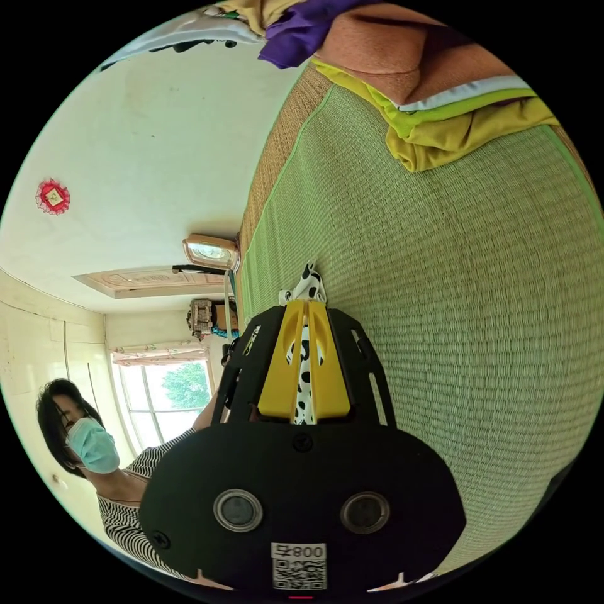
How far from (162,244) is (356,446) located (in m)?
1.293

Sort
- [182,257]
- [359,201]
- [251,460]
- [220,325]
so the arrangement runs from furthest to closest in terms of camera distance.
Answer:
[220,325] → [182,257] → [359,201] → [251,460]

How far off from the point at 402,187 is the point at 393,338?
12.3 centimetres

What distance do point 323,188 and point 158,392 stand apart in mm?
3945

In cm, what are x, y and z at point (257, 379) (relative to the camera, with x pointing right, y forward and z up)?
(-1.9, 6.8, -3.0)

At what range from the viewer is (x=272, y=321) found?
9.9 cm

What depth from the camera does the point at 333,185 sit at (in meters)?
0.184

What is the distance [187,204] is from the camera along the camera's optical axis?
24.12 inches

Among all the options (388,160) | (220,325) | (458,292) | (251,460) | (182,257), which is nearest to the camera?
(251,460)

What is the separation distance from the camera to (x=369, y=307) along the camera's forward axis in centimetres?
15.6

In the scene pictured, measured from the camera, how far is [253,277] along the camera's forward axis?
639mm

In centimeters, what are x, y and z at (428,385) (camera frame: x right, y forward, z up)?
(9.0, 10.2, -5.8)

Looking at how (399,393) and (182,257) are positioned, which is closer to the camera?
(399,393)

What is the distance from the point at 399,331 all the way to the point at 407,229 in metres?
0.079

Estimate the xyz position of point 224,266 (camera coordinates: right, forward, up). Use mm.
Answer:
(-582, 1183, 290)

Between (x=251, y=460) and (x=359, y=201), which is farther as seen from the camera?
(x=359, y=201)

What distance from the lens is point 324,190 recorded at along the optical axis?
20.0 cm

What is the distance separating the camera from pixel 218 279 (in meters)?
1.880

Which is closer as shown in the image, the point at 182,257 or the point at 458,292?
the point at 458,292

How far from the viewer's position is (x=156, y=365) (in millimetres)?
2327

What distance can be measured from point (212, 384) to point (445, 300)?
11.509ft

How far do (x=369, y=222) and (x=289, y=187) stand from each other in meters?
0.244

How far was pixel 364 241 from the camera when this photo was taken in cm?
15.5
